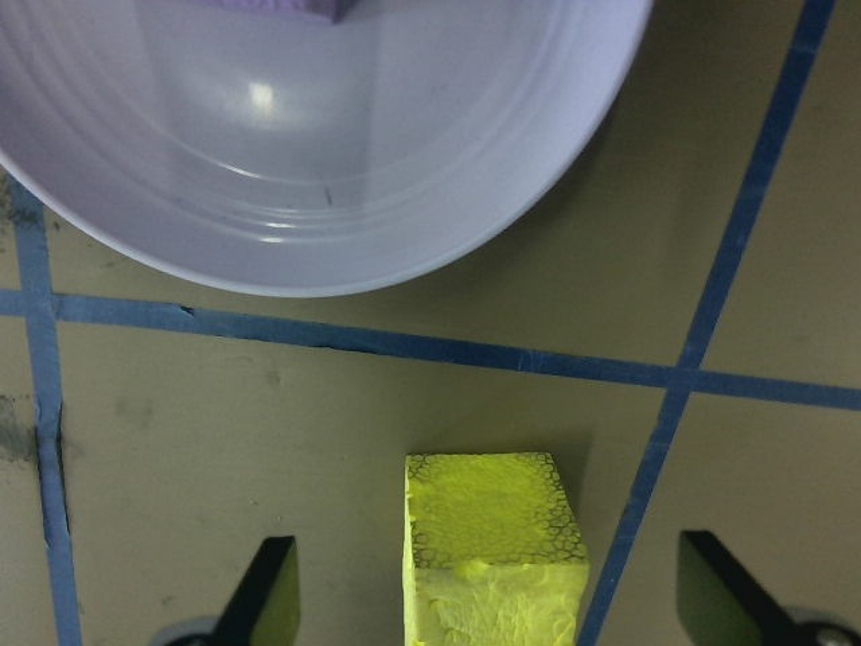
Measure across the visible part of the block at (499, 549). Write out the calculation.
Physical size ≈ 6.0 cm
Opposite edges: (405, 549), (584, 549)
Apparent size = 584 - 405 = 179 px
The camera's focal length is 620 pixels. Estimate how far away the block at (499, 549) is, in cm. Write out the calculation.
Distance = focal length · physical size / apparent size = 620 · 6.0 / 179 = 20.8 cm
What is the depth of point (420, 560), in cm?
20.2
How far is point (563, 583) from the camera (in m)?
0.206
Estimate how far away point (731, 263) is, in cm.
22.8
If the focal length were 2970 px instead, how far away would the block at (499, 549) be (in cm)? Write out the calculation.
Distance = focal length · physical size / apparent size = 2970 · 6.0 / 179 = 99.6 cm
